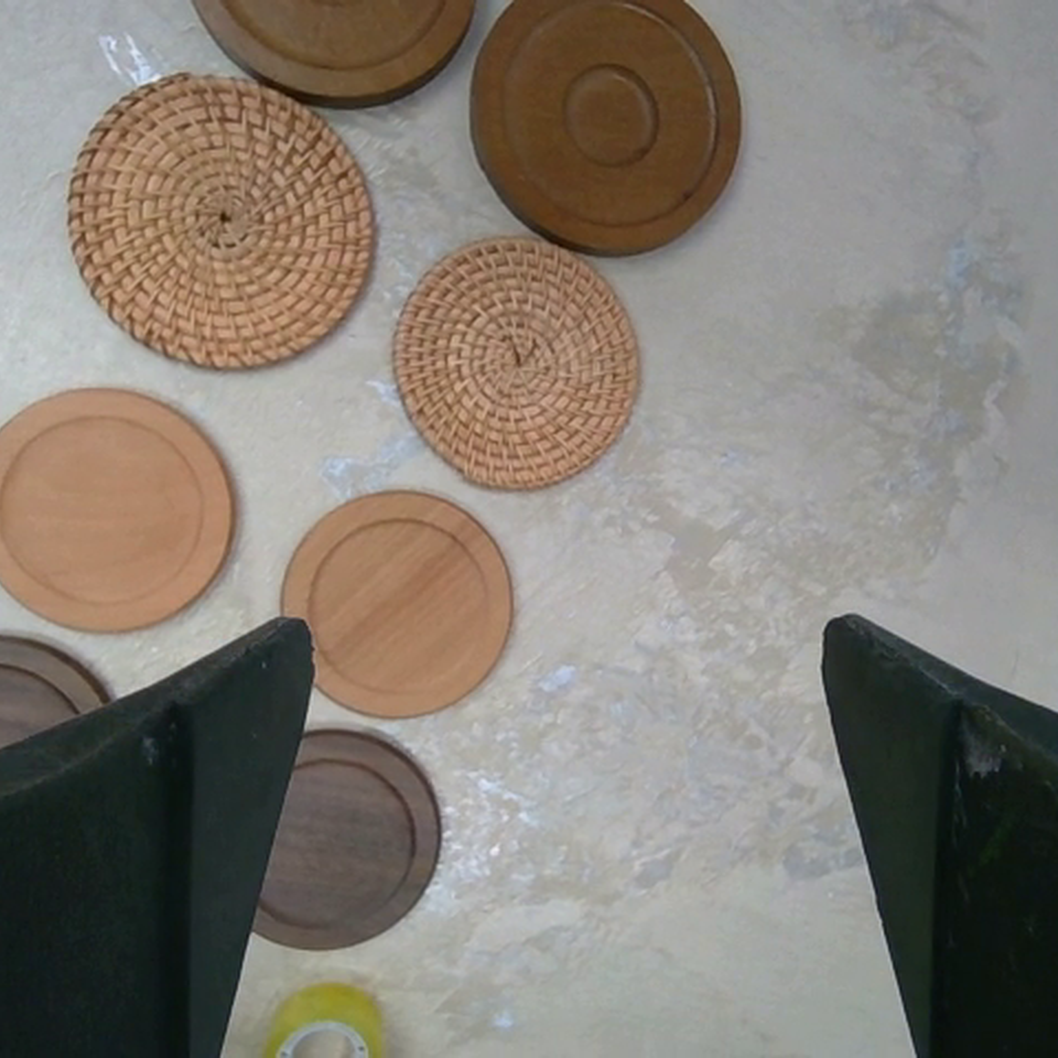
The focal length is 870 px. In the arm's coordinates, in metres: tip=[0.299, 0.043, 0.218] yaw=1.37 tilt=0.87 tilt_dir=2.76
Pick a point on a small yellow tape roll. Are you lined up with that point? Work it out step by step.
Small yellow tape roll: pixel (340, 1015)
Where the gripper would land if it went straight down: (468, 562)
Gap right in the image ≈ -0.054 m
Gap up in the image ≈ -0.178 m
Image right, in the arm's axes = (cos(yaw), sin(yaw)) = (cos(1.37), sin(1.37)) = (0.199, 0.980)
Image up, in the arm's axes = (-sin(yaw), cos(yaw)) = (-0.980, 0.199)
Move = gap right * image right + gap up * image up = -0.054 * (0.199, 0.980) + (-0.178) * (-0.980, 0.199) = (0.164, -0.088) m
New position = tip + move = (0.299, 0.043) + (0.164, -0.088) = (0.463, -0.045) m
Distance to move = sqrt(0.164^2 + (-0.088)^2) = 0.186 m
Lined up (within 0.02 m)? 0.186 >= 0.02, so no
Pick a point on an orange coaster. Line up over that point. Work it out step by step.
Orange coaster: pixel (100, 494)
Where the gripper would land if it went straight down: (468, 562)
Gap right in the image ≈ -0.135 m
Gap up in the image ≈ 0.028 m
Image right, in the arm's axes = (cos(yaw), sin(yaw)) = (cos(1.37), sin(1.37)) = (0.199, 0.980)
Image up, in the arm's axes = (-sin(yaw), cos(yaw)) = (-0.980, 0.199)
Move = gap right * image right + gap up * image up = -0.135 * (0.199, 0.980) + 0.028 * (-0.980, 0.199) = (-0.054, -0.127) m
New position = tip + move = (0.299, 0.043) + (-0.054, -0.127) = (0.245, -0.084) m
Distance to move = sqrt((-0.054)^2 + (-0.127)^2) = 0.138 m
Lined up before the move (within 0.02 m)? 0.138 >= 0.02, so no
